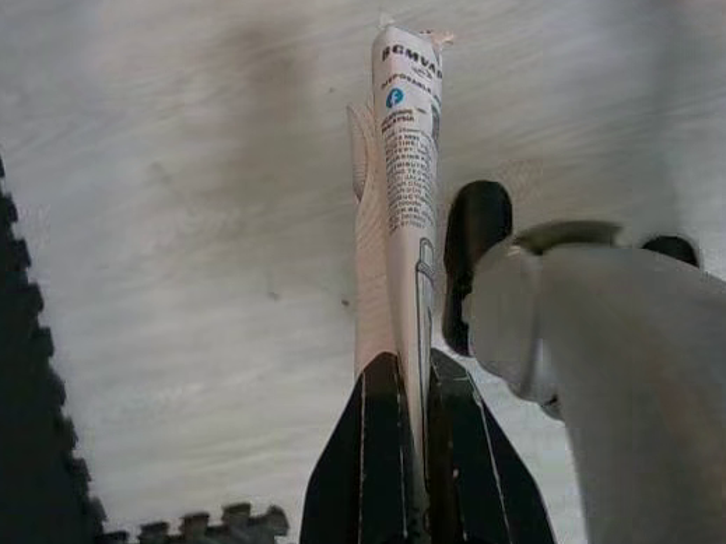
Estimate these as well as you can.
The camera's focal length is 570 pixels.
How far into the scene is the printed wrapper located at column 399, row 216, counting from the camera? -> 12.1 centimetres
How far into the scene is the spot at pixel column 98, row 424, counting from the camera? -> 68.5 centimetres
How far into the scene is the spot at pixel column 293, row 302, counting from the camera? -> 65.7 centimetres
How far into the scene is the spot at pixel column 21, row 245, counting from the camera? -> 64.9 centimetres
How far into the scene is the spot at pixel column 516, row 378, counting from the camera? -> 28.9 centimetres
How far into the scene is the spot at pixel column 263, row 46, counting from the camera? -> 61.9 centimetres
